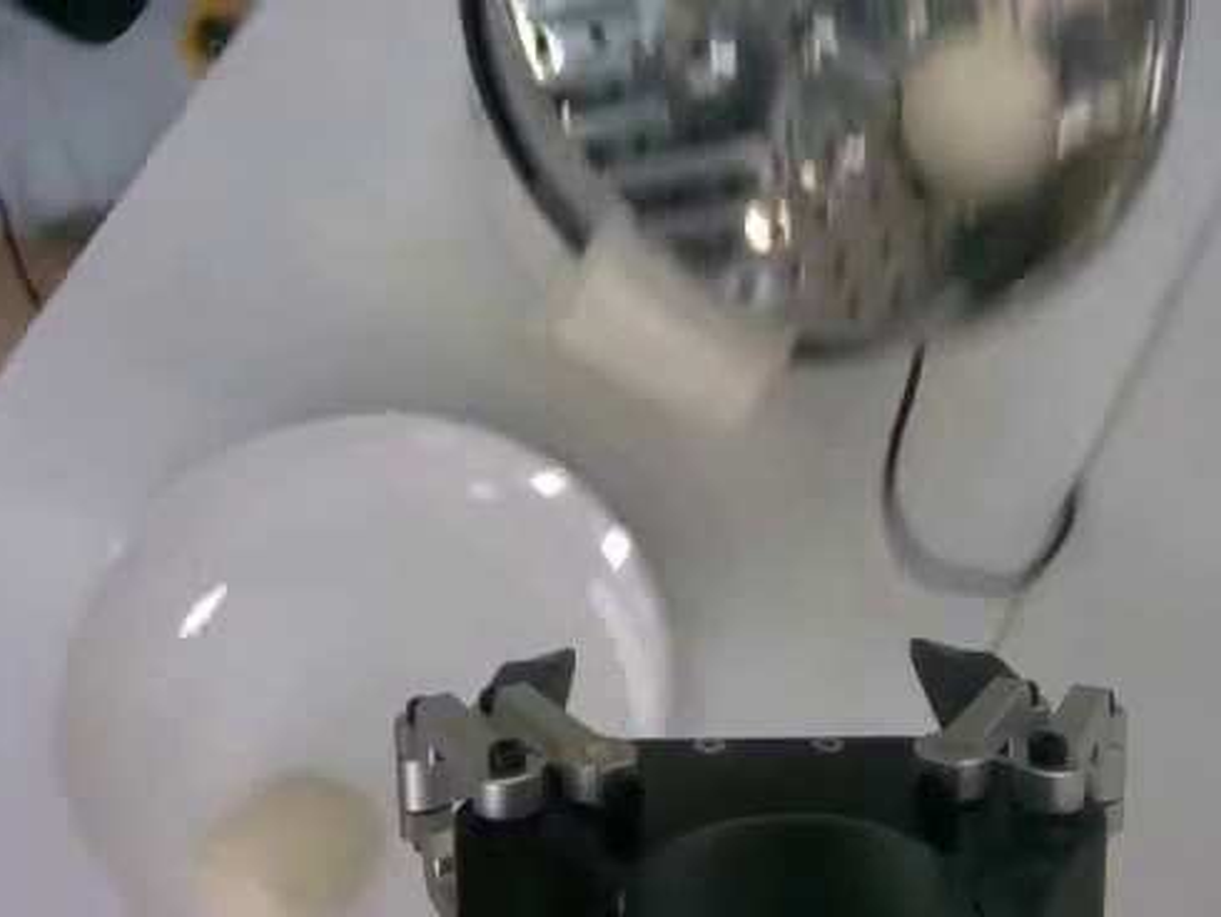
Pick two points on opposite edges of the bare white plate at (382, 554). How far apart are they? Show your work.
Actual size: about 30.4 cm
Opposite edges: (69, 663), (669, 669)
Apparent size = sqrt((669 - 69)^2 + (669 - 663)^2) = 600 px
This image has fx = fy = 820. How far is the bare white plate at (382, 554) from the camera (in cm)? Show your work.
Distance from the camera = focal length * actual size / apparent size = 820 * 30.4 / 600 = 41.5 cm
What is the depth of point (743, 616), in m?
0.527
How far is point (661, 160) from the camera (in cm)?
35.0
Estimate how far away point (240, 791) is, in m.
0.440
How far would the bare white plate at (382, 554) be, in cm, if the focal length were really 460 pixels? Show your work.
Distance from the camera = focal length * actual size / apparent size = 460 * 30.4 / 600 = 23.3 cm
